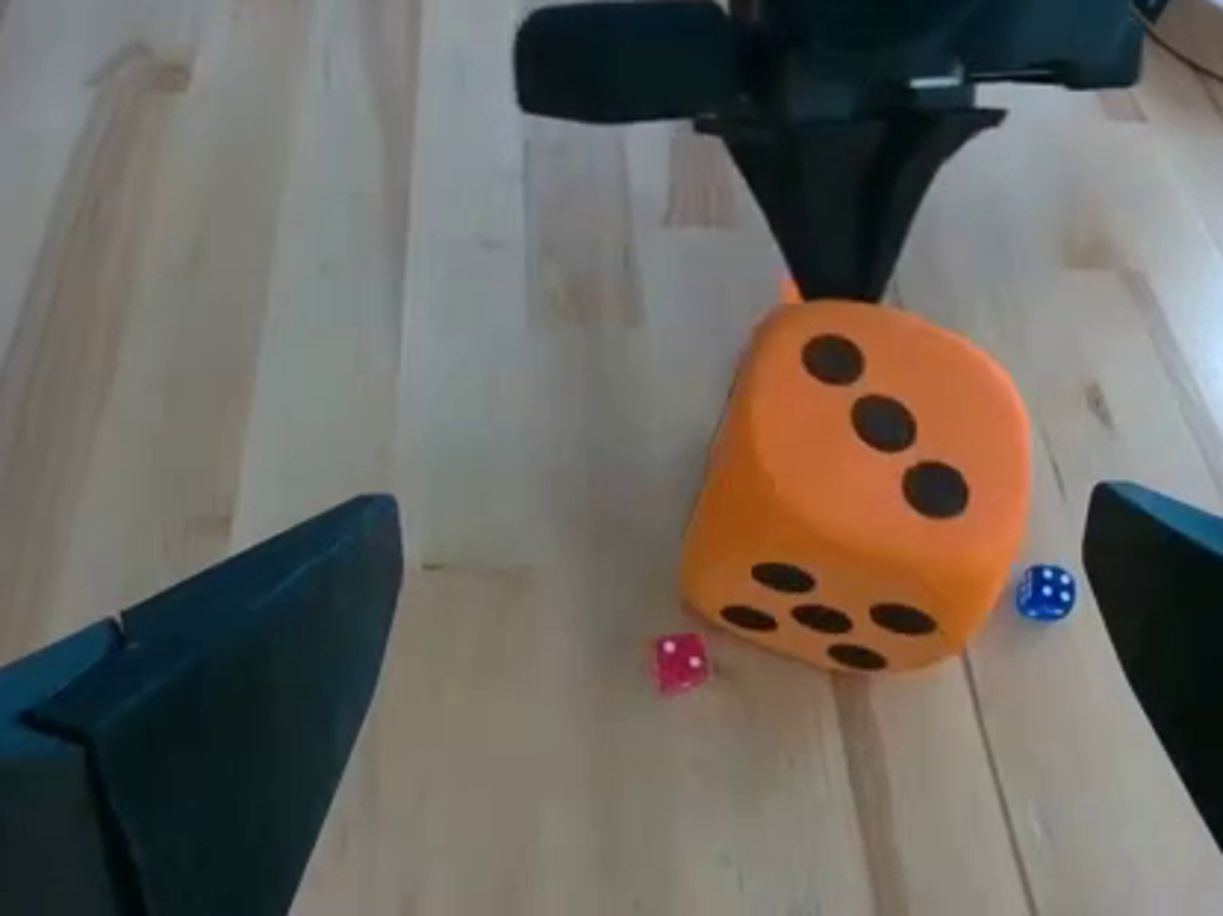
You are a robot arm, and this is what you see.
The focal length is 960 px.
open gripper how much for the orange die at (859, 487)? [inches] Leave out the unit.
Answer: 3.2
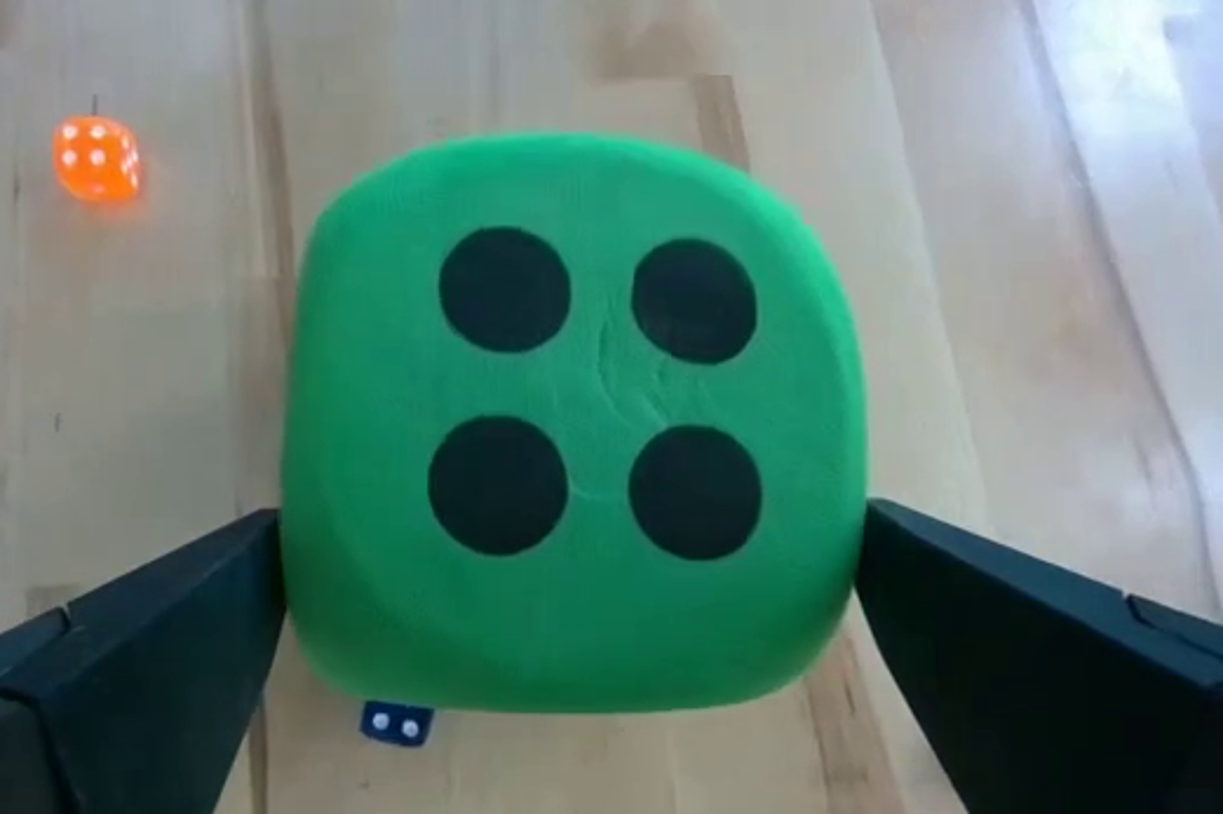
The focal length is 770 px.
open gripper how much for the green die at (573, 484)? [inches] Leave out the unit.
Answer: 3.0
